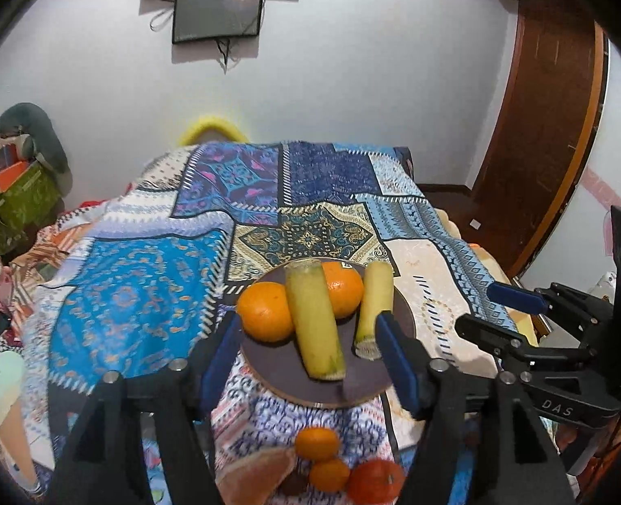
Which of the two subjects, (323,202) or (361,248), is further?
(323,202)

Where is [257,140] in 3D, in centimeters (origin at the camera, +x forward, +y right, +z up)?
(120.0, -27.6, 59.0)

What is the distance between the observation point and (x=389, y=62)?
1.047 meters

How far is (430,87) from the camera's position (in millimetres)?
1207

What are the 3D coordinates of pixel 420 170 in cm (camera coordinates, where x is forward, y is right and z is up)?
(168.1, 82.7, 61.4)

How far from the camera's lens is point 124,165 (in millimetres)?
998

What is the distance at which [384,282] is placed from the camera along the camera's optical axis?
0.272 m

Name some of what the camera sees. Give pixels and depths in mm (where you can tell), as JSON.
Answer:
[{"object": "brown round plate", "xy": [293, 379], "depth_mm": 212}, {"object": "tan cloth", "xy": [257, 477]}, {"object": "wooden door", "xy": [545, 122]}]

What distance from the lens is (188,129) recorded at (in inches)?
40.43

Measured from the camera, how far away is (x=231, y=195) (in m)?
0.426

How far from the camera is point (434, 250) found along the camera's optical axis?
0.376m

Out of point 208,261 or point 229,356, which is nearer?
point 229,356

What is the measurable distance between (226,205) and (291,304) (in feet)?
0.796

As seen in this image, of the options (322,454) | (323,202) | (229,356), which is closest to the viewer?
(229,356)

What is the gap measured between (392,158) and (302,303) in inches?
20.46

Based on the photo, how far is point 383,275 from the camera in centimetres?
27.7

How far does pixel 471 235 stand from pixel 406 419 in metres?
1.702

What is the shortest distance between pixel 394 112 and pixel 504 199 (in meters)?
1.158
